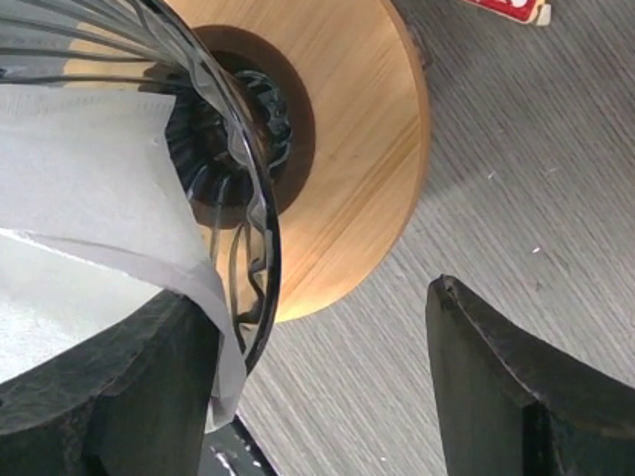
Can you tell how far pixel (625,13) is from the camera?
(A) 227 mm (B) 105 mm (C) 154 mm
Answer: (A) 227 mm
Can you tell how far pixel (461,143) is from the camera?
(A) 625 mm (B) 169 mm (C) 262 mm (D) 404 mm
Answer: (C) 262 mm
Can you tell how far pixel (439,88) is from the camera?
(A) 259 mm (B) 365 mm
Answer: (A) 259 mm
